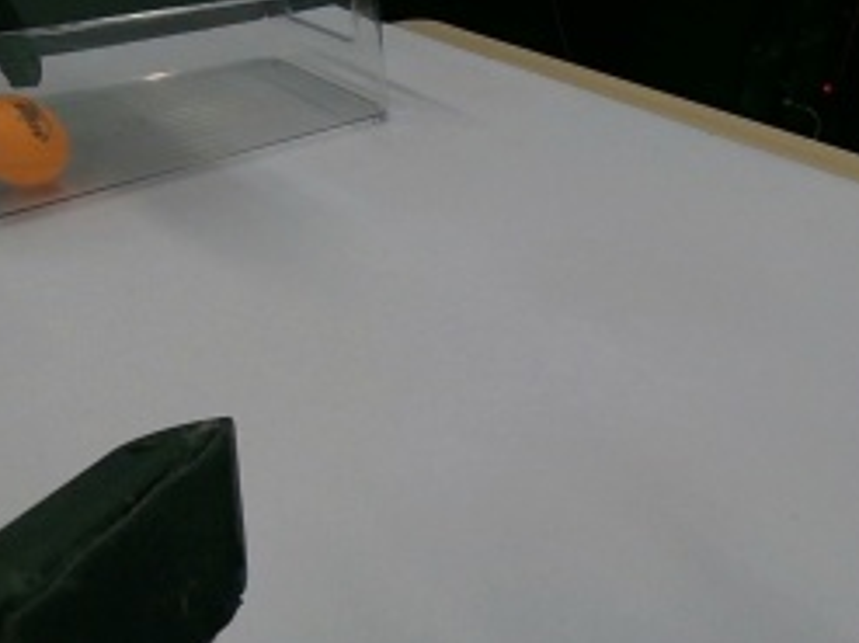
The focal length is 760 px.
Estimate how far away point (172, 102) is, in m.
0.465
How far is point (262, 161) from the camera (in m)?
0.406
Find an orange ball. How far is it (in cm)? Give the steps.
Pixel: (15, 133)
Opposite edges: (17, 95), (17, 185)
Span in pixels = 185 - 95 = 90 px
Real span ~ 4.1 cm
Distance from the camera = focal length * real span / span in pixels = 760 * 4.1 / 90 = 34.6 cm
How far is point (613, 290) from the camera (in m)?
0.319
